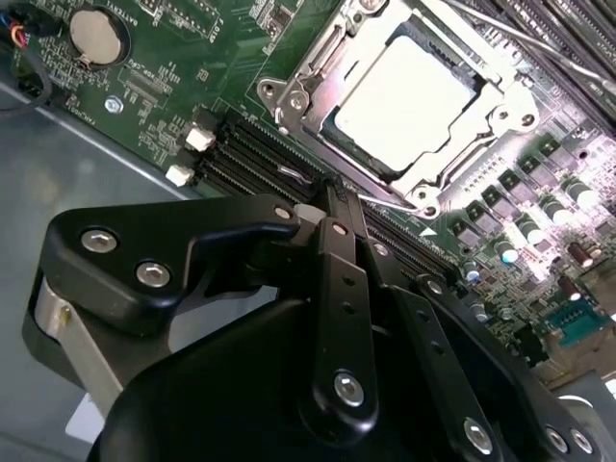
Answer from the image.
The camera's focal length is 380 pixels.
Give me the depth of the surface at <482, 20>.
14.0 cm

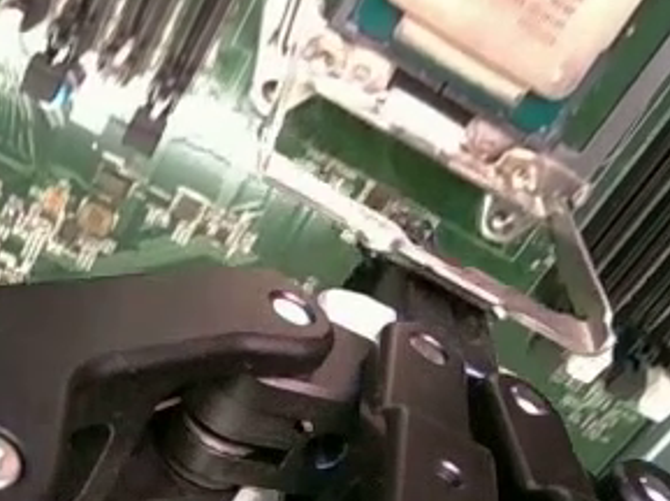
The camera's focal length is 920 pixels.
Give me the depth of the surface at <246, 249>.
21.0 cm

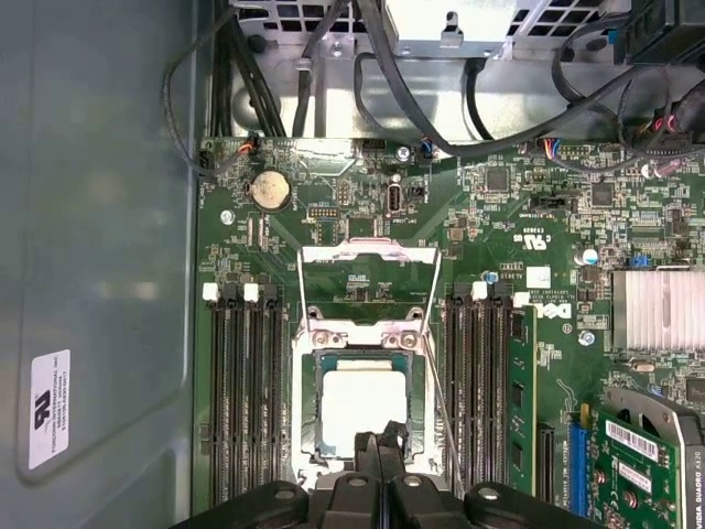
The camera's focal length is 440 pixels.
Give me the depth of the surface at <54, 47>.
12.7 cm

